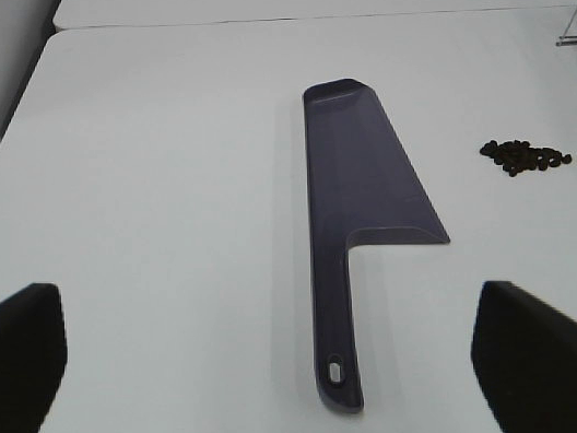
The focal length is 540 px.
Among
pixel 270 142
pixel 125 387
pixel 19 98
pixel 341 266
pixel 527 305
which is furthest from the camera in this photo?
pixel 19 98

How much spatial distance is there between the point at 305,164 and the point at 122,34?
315 millimetres

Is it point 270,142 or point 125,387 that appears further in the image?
point 270,142

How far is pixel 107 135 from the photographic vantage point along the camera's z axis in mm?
536

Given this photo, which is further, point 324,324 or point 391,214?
point 391,214

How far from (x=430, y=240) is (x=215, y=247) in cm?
17.7

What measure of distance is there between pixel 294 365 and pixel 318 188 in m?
0.165

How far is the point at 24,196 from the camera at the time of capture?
19.09 inches

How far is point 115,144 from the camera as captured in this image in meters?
0.528

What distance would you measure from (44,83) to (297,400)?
44.5cm

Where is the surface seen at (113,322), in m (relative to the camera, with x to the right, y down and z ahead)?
(-0.131, 0.078, 0.407)

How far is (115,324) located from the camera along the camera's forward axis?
40.5cm

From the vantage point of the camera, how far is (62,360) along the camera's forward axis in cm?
12.1

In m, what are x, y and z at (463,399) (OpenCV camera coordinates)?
(0.115, 0.119, 0.371)

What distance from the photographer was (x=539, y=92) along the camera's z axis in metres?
0.573

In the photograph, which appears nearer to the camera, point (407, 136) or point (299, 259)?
point (299, 259)

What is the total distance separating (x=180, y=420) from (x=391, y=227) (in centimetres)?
22.2

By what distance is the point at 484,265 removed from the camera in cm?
43.9

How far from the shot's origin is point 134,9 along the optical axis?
0.688m

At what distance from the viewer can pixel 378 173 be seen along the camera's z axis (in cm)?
49.9

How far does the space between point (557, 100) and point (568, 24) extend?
0.495 feet

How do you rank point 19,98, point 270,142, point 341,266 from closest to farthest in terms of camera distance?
point 341,266 → point 270,142 → point 19,98

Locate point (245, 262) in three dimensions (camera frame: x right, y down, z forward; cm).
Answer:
(-3.5, 3.8, 44.0)
